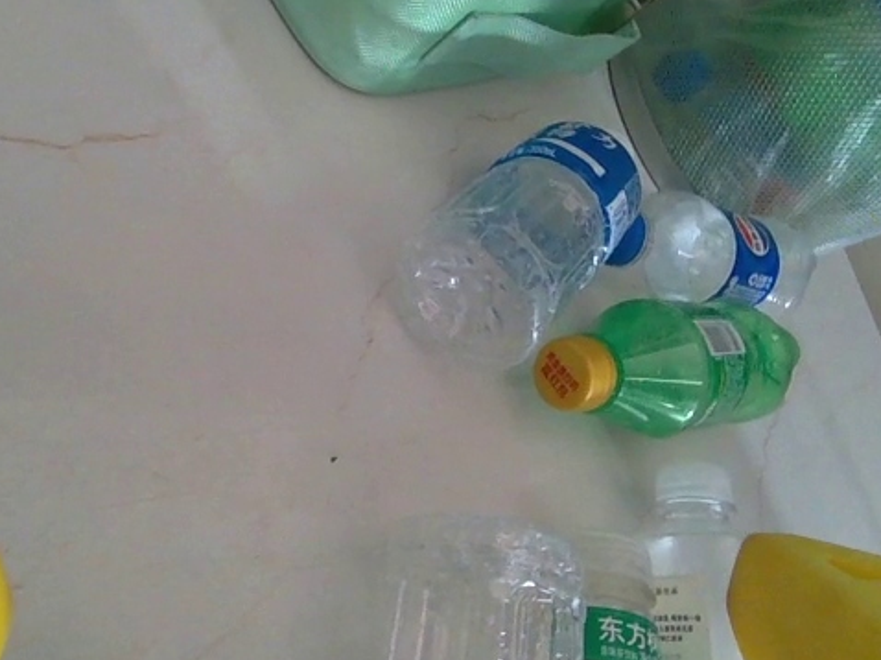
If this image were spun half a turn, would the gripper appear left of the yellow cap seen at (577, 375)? no
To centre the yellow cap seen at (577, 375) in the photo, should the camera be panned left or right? right
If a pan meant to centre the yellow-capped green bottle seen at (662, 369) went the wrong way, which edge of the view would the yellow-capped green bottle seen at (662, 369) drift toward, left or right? right
